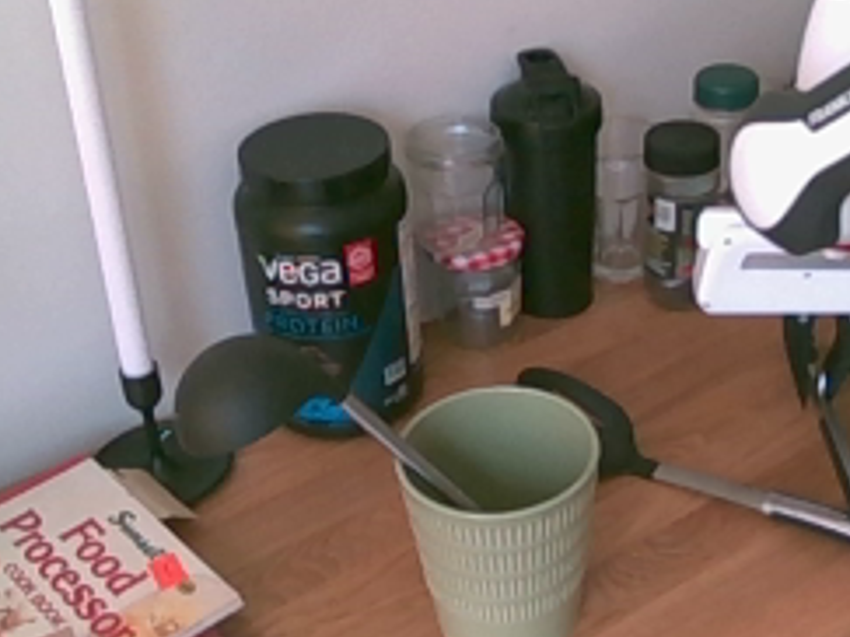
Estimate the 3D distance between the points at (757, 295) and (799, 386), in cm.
9.9
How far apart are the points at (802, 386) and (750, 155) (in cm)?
29.9
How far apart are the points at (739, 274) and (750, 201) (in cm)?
17.7
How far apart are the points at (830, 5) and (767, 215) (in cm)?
15.9
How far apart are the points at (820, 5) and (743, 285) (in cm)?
21.3
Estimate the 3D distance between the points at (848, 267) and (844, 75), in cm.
27.7
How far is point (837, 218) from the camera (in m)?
0.797
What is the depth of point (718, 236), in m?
0.975
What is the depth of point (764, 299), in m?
1.002
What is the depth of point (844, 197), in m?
0.772
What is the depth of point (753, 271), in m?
0.989
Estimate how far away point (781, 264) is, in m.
0.989
